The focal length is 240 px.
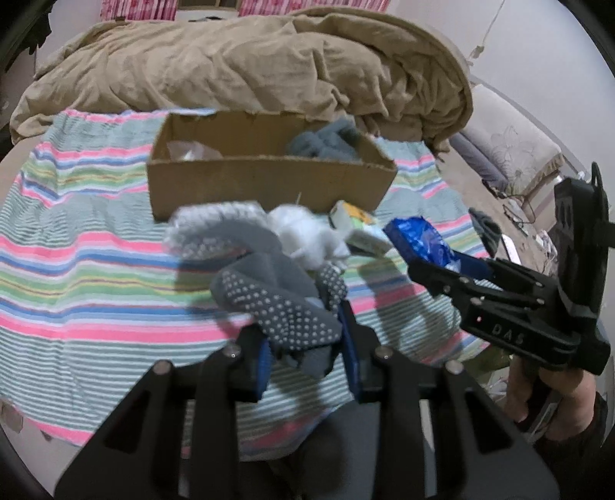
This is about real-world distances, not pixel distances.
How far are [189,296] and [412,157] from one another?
0.51 meters

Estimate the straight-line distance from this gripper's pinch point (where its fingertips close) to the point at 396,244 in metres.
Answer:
0.10

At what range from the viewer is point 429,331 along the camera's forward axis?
0.736ft

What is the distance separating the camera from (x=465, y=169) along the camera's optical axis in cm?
82.8

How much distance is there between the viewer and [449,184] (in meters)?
0.61

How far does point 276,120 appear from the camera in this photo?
0.27 metres

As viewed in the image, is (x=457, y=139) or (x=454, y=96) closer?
(x=454, y=96)

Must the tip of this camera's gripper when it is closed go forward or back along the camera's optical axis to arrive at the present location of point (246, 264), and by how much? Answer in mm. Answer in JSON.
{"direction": "back", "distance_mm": 28}

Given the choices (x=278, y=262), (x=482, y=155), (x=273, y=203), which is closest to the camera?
(x=278, y=262)

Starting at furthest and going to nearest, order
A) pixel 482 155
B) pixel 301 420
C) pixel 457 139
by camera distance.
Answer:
pixel 457 139 > pixel 482 155 > pixel 301 420

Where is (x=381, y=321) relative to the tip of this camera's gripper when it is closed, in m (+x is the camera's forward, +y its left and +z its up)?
(0.073, -0.070, -0.032)

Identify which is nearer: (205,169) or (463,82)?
(205,169)

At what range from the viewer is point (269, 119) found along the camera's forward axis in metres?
0.26

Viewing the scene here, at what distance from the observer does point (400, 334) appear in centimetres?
20.5

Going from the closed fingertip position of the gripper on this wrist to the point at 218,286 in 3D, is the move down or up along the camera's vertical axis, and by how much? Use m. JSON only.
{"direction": "up", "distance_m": 0.018}

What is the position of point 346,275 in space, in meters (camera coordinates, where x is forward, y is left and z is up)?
(0.219, -0.038, -0.025)

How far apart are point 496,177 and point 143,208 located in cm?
129.9

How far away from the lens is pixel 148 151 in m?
0.25

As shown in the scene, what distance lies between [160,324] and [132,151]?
0.841ft

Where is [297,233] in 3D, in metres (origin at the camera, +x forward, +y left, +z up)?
(0.171, 0.006, 0.012)

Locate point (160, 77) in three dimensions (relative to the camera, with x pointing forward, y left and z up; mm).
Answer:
(283, 268, 315)

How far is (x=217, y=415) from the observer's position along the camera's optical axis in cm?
4.9

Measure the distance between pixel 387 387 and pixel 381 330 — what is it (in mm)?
147

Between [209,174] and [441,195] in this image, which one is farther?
[441,195]

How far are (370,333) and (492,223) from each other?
57.4cm

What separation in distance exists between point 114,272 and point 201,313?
0.269ft

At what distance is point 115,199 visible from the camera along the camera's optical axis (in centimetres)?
19.6
